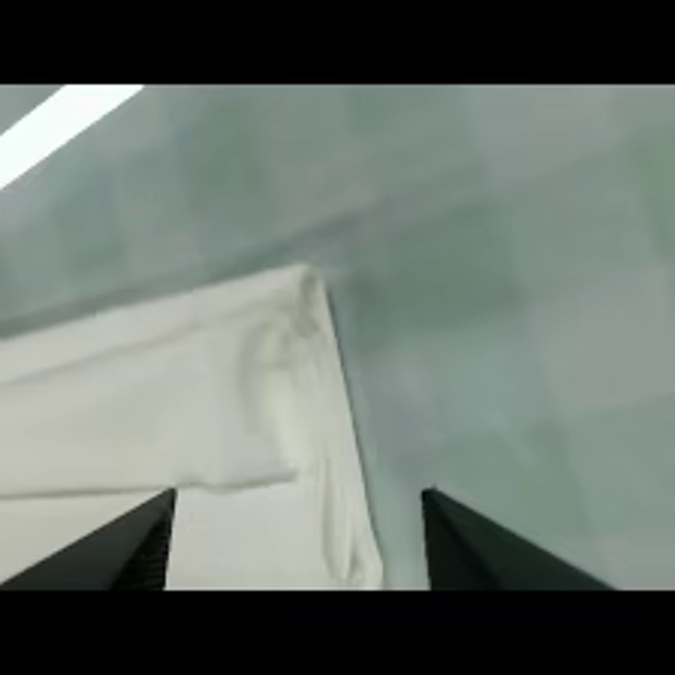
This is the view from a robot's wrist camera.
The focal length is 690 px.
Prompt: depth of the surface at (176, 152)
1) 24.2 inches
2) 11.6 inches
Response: 2

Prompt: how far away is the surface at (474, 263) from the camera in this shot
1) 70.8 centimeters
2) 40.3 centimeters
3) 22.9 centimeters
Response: 3

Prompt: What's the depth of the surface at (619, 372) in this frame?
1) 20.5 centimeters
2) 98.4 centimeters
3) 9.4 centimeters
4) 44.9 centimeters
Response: 1

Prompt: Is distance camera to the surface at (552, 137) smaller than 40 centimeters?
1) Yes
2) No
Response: 1

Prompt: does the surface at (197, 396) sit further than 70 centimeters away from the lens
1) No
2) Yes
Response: 1

